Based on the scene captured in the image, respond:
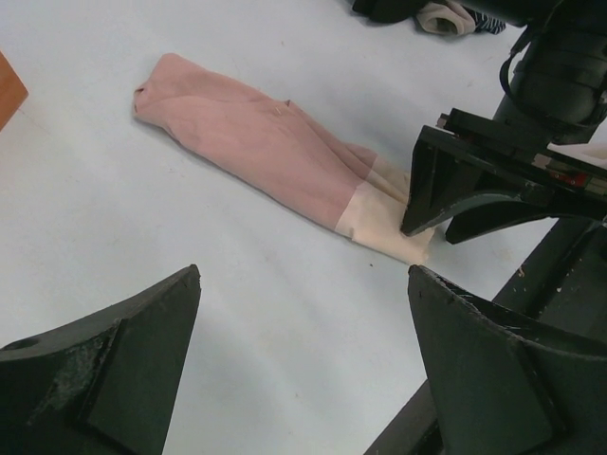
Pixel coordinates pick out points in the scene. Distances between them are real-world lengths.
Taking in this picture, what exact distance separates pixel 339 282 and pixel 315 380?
2.98 inches

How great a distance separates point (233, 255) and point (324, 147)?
0.121m

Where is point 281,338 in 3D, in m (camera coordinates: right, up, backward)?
(-0.019, -0.079, -0.268)

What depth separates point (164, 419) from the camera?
113mm

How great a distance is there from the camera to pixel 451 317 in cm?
10.4

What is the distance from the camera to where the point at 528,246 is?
341 millimetres

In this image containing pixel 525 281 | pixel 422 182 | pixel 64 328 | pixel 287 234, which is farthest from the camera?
pixel 525 281

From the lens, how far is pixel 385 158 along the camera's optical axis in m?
0.331

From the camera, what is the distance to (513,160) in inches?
8.40

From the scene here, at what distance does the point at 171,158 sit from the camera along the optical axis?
0.311m

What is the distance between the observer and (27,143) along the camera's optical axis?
0.964ft

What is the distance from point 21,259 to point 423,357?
0.275 meters

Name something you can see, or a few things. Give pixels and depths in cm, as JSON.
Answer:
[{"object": "strip", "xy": [266, 142], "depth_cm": 32.0}]

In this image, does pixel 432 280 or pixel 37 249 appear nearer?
pixel 432 280

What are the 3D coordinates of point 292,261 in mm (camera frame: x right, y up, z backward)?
(-11, -24, -294)

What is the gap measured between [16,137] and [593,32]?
0.398m

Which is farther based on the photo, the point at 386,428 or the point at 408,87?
the point at 408,87

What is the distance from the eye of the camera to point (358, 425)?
25.5 cm
